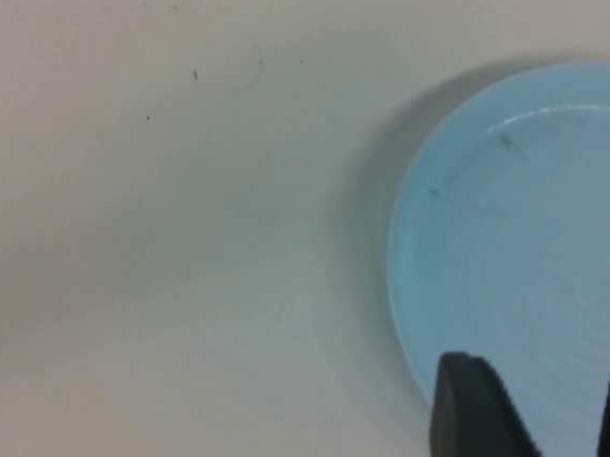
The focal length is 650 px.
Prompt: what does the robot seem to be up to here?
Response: maybe reaching for a dish

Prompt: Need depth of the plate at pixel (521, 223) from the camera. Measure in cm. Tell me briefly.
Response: 28.0 cm from the camera.

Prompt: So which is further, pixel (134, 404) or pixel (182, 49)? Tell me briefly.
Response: Probably pixel (182, 49).

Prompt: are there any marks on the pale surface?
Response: yes, it has a few small dark specks and a faint curved scuff.

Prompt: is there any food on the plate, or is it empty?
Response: the part of the plate in view looks empty.

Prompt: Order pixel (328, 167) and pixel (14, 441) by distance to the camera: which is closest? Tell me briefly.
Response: Pixel (14, 441) is in front.

